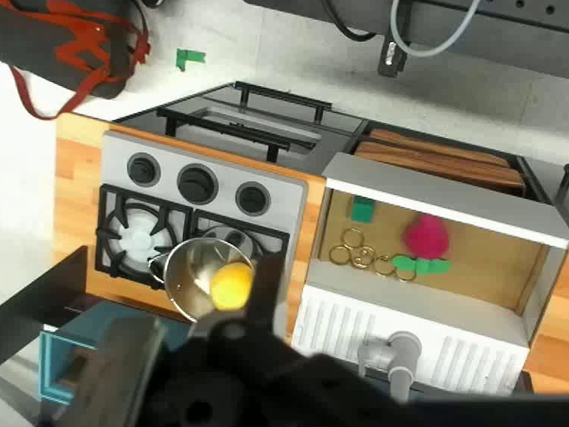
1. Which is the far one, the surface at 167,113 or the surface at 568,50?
The surface at 167,113
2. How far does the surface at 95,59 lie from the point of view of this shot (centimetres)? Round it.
133 cm
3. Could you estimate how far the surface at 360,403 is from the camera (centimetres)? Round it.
9 cm
